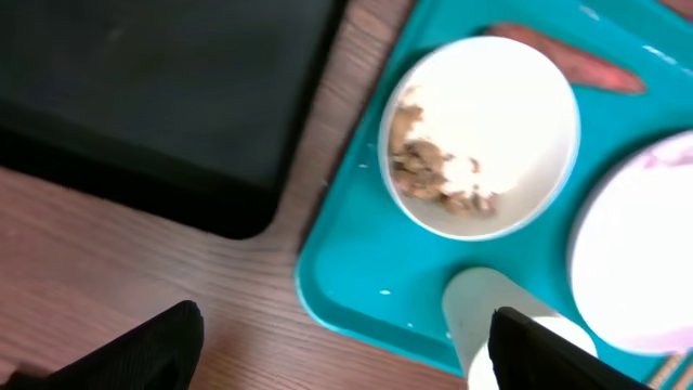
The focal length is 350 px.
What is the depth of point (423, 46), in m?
0.235
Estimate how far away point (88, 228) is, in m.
0.252
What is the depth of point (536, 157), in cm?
22.9
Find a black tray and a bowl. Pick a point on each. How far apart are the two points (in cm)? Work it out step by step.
Black tray: at (157, 88), depth ≈ 23.0 cm
Bowl: at (504, 86), depth ≈ 22.1 cm
Offset in the image plane ≈ 22.4 cm
Depth offset = 23.0 - 22.1 = 0.9 cm
Total distance = sqrt(offset in the image plane^2 + depth offset^2) = sqrt(22.4^2 + 0.9^2) = 22.4 cm
